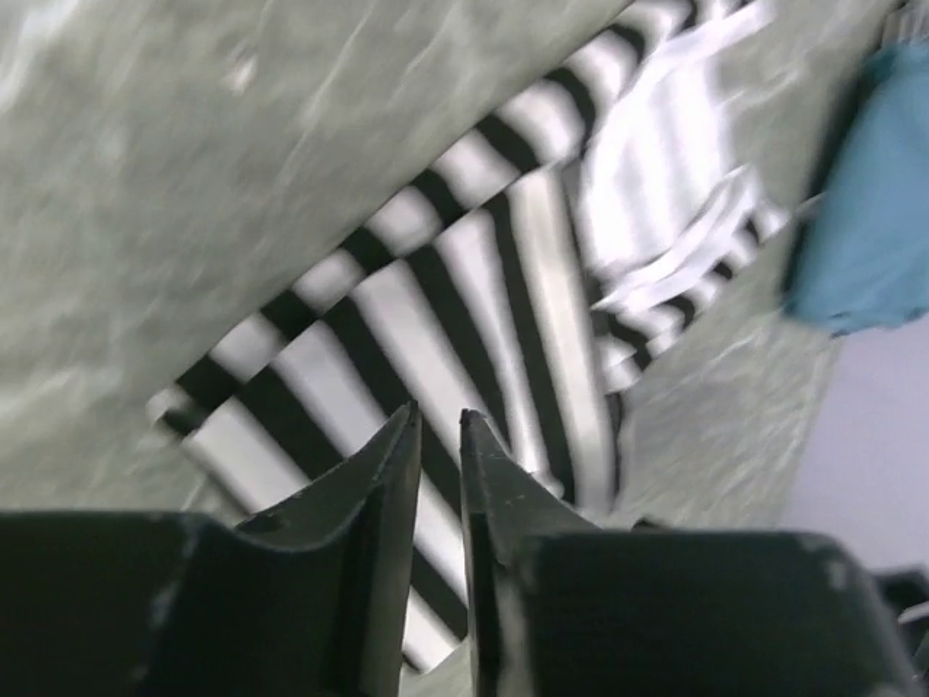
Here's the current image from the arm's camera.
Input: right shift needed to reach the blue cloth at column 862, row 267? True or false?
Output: true
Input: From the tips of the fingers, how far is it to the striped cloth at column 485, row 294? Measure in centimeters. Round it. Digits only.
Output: 11
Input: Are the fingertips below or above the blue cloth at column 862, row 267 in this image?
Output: below
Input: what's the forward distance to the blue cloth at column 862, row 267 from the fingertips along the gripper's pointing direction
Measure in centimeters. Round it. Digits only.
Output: 24
